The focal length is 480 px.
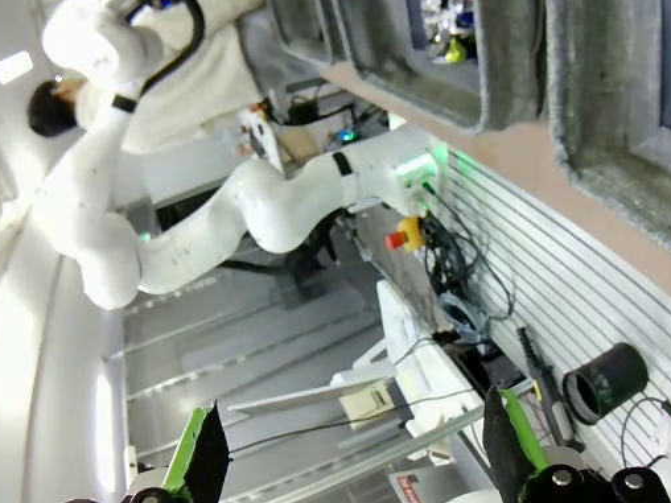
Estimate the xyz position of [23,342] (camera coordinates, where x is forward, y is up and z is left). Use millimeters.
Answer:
(2293, -487, 1772)

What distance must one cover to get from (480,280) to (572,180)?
0.701m

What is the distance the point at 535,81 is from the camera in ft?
1.193

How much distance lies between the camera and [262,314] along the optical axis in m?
4.061

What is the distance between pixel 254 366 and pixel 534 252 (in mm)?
3269

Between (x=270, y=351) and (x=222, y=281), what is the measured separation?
91.3 cm

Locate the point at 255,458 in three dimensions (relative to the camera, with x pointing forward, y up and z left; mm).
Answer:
(3175, -1467, 573)

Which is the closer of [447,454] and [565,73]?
[565,73]

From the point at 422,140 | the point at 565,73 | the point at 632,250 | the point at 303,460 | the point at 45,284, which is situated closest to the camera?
the point at 565,73

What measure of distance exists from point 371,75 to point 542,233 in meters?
0.354

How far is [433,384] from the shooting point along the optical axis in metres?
1.134

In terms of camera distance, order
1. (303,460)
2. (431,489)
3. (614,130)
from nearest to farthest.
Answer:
1. (614,130)
2. (431,489)
3. (303,460)

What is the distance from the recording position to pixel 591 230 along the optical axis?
0.394m

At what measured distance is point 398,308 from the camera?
1.193 meters

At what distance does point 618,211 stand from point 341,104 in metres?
2.402

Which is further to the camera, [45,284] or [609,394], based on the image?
[45,284]

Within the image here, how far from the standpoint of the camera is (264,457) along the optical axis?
3.182 meters

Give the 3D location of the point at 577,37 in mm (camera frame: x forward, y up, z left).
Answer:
(256, 137, -151)

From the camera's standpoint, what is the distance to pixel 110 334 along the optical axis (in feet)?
12.049

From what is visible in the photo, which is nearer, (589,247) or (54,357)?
(589,247)

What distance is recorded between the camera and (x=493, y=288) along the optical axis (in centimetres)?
90.8

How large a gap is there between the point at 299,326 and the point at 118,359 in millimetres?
1533

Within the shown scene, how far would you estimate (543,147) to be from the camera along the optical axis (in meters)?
0.419
